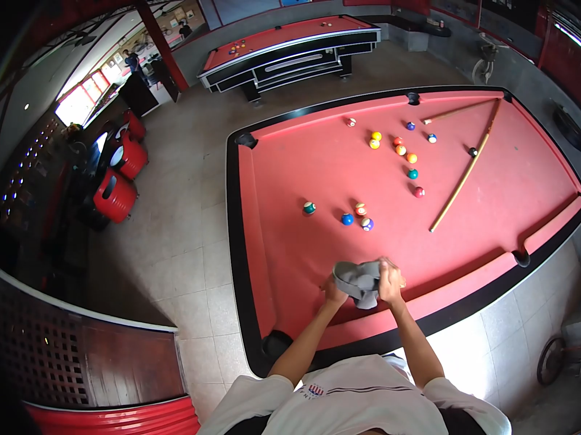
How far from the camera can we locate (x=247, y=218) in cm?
88.5

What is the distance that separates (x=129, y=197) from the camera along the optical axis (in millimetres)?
2283

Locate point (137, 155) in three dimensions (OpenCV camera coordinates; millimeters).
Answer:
(-2246, -889, 2587)

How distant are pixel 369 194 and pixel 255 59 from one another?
2.089 metres

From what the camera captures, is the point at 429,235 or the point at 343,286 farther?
the point at 429,235

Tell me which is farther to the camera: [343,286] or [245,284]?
[245,284]

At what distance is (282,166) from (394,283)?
0.706 metres

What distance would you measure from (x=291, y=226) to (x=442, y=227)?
57.8cm

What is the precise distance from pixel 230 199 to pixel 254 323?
523 millimetres

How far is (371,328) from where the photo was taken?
581 mm

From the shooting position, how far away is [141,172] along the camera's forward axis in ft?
8.438

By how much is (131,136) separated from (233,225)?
122.12 inches

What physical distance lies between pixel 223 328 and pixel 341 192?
1296 millimetres

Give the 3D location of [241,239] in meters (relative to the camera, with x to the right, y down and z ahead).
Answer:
(-0.191, 0.084, 0.845)

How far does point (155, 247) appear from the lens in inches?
75.20

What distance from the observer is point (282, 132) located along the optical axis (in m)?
1.080

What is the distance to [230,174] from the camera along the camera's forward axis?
3.340 ft

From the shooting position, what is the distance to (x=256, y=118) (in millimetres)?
2528

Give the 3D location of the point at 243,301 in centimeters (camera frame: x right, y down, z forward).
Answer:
(-16.6, 29.0, 72.6)

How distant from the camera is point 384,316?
1.955ft
